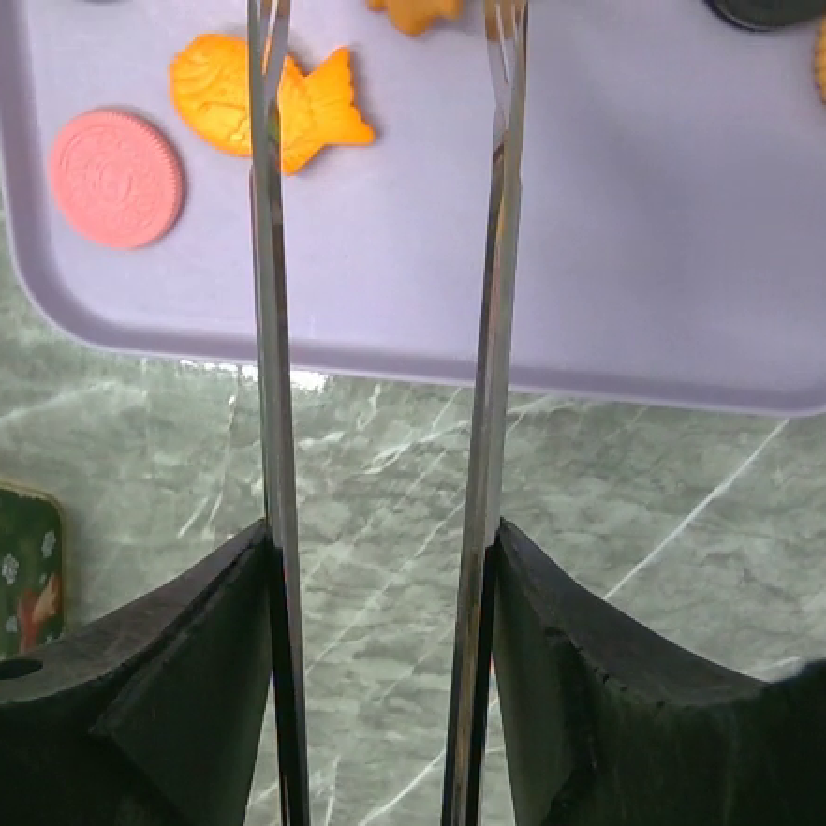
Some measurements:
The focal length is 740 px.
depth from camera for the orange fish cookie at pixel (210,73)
about 8.7 in
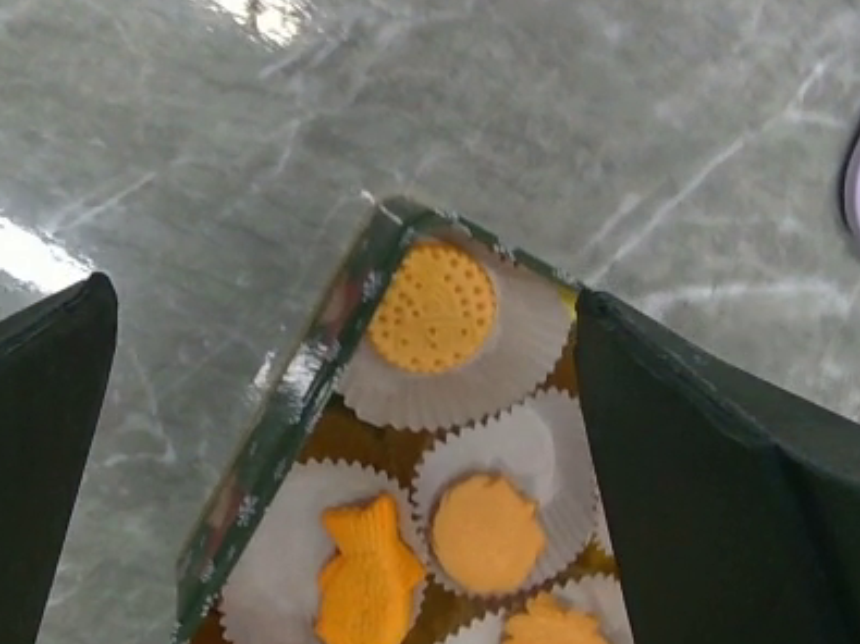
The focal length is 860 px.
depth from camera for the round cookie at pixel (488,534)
about 12.2 in
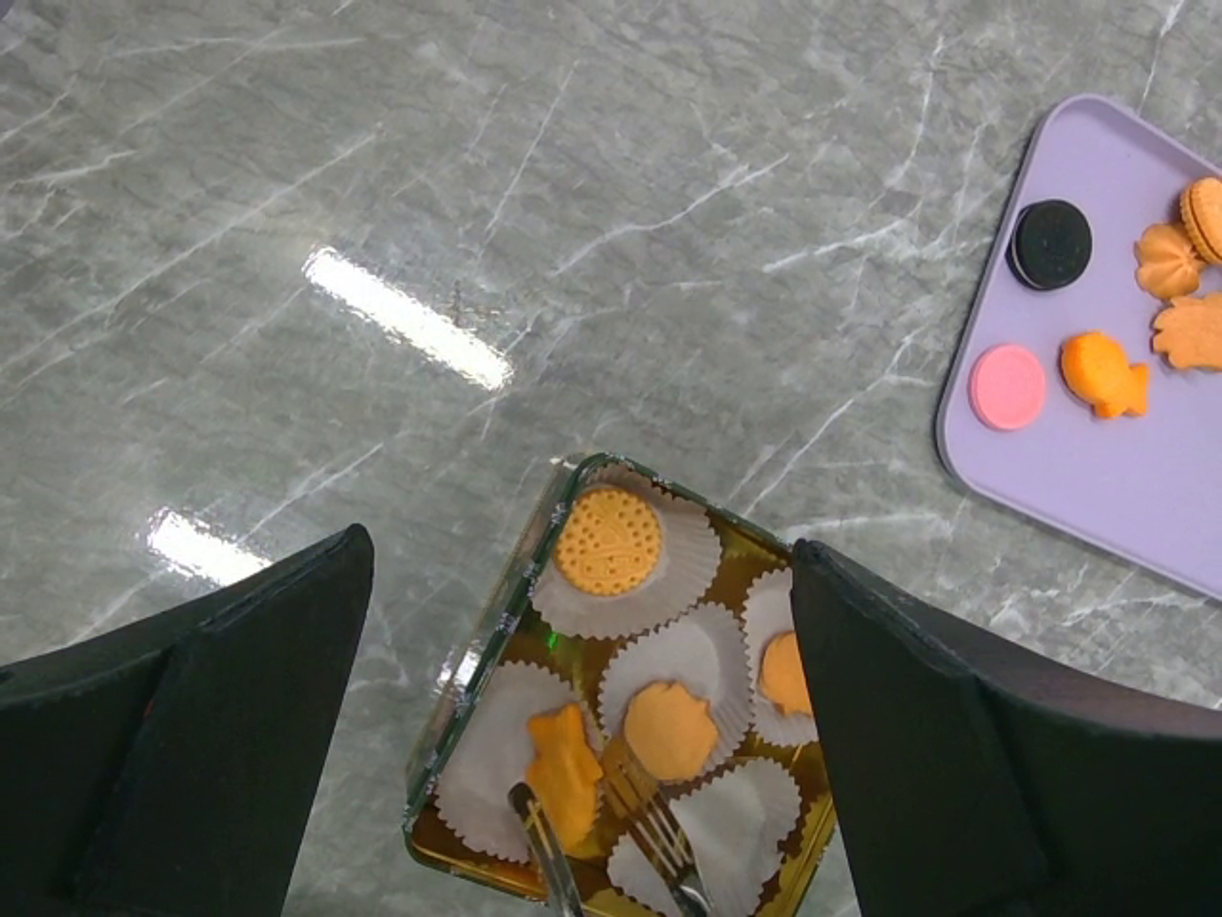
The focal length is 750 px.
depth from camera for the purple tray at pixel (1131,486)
about 16.3 in
